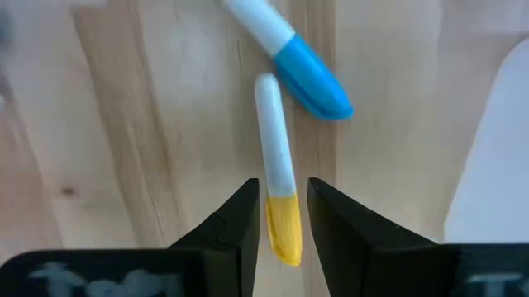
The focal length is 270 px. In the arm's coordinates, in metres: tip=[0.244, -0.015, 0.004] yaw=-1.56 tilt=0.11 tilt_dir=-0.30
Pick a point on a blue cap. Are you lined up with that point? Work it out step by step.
Blue cap: pixel (289, 53)
Spot straight below the gripper: (287, 189)
Error right in the picture ≈ 0.001 m
Error up in the picture ≈ 0.054 m
Picture right, in the arm's axes = (cos(yaw), sin(yaw)) = (cos(-1.56), sin(-1.56)) = (0.011, -1.000)
Picture up, in the arm's axes = (-sin(yaw), cos(yaw)) = (1.000, 0.011)
Move = error right · picture right + error up · picture up = 0.001 · (0.011, -1.000) + 0.054 · (1.000, 0.011) = (0.054, 0.000) m
New position = tip + move = (0.244, -0.015) + (0.054, 0.000) = (0.298, -0.015) m
Length of the move = √(0.054² + 0.000²) = 0.054 m
Lined up (within 0.02 m)? 0.054 ≥ 0.02, so no
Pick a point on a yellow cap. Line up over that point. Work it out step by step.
Yellow cap: pixel (284, 227)
Spot straight below the gripper: (287, 189)
Error right in the picture ≈ 0.000 m
Error up in the picture ≈ -0.017 m
Picture right, in the arm's axes = (cos(yaw), sin(yaw)) = (cos(-1.56), sin(-1.56)) = (0.011, -1.000)
Picture up, in the arm's axes = (-sin(yaw), cos(yaw)) = (1.000, 0.011)
Move = error right · picture right + error up · picture up = 0.000 · (0.011, -1.000) + (-0.017) · (1.000, 0.011) = (-0.017, 0.000) m
New position = tip + move = (0.244, -0.015) + (-0.017, 0.000) = (0.227, -0.015) m
Length of the move = √((-0.017)² + 0.000²) = 0.017 m
Lined up before moving (within 0.02 m)? 0.017 < 0.02, so yes
